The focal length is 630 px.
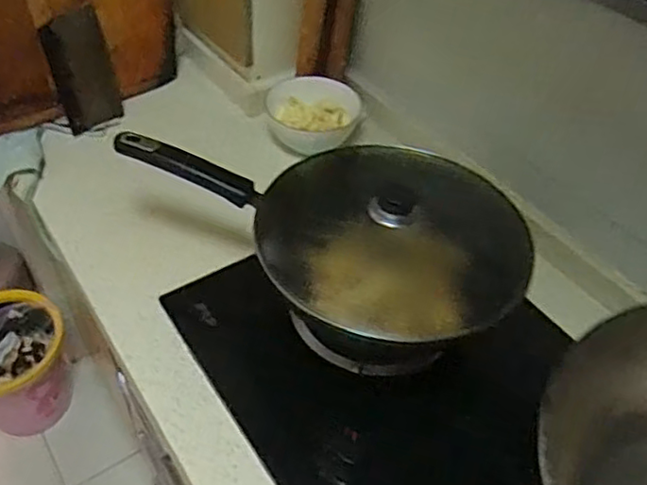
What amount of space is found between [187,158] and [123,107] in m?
0.421

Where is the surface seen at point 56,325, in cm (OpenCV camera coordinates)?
(-65.0, 20.1, 149.6)

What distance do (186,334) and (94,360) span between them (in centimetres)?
93.5

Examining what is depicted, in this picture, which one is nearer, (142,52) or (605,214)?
(605,214)

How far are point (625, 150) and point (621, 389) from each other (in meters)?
0.515

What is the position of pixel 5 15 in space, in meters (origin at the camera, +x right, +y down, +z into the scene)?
(-0.480, -0.342, 0.924)

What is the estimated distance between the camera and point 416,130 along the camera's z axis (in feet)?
3.635

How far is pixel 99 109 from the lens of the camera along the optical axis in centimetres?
107.4

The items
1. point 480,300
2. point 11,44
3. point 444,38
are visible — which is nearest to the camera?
point 480,300

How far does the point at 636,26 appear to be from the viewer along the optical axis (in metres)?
0.897

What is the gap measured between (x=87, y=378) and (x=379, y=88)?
1.049 metres

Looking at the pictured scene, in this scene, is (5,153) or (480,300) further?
(5,153)

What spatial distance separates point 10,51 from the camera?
954 millimetres

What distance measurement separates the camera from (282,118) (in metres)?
1.057

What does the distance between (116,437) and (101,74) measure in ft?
3.045

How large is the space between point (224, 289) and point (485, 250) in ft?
1.076

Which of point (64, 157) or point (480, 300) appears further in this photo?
point (64, 157)

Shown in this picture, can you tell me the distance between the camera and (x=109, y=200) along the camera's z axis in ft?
3.264

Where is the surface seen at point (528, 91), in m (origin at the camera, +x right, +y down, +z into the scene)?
(0.325, -0.241, 1.017)

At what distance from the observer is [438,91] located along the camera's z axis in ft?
3.538

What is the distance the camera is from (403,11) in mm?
1042

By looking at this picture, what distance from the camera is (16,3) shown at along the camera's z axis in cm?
92.3

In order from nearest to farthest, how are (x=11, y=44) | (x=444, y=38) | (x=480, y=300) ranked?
(x=480, y=300), (x=11, y=44), (x=444, y=38)
